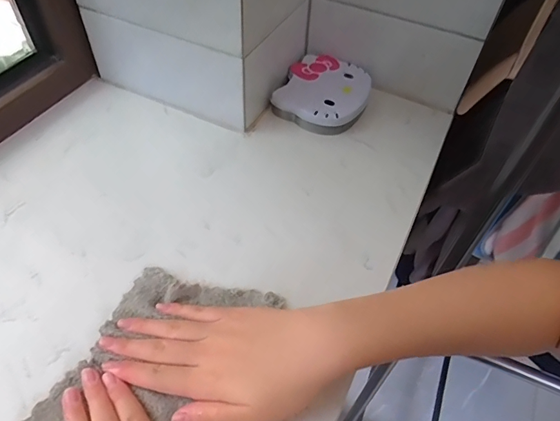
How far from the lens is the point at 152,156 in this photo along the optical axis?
454mm

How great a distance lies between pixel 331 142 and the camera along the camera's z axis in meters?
0.477

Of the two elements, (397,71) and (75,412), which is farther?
(397,71)

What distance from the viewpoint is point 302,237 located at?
396 millimetres

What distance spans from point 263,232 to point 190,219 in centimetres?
7.1

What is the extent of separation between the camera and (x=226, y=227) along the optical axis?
39.7 centimetres

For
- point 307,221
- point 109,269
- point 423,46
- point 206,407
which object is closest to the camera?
point 206,407

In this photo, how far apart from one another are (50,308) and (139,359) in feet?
0.306

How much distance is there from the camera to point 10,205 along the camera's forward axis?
0.399 meters

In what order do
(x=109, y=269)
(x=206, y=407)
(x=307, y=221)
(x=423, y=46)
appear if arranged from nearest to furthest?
(x=206, y=407)
(x=109, y=269)
(x=307, y=221)
(x=423, y=46)

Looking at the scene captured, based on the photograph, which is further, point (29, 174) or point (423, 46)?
point (423, 46)

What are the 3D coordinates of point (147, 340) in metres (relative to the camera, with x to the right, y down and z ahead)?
(-0.097, 0.095, 0.314)

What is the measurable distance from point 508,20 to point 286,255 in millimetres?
566

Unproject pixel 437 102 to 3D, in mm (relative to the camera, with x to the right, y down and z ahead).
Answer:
(194, -133, 525)

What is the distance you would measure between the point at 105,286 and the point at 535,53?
1.339 ft

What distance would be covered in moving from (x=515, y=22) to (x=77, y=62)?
63.9 cm

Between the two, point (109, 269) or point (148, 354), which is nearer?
point (148, 354)

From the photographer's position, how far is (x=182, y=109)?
0.495 metres

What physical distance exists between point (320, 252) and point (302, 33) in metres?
0.292

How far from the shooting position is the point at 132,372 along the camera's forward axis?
0.984 ft

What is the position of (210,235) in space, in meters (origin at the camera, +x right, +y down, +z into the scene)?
(-0.063, 0.023, 0.391)

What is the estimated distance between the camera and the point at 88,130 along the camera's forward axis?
1.535 ft

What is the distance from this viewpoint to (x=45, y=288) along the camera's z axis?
350 millimetres
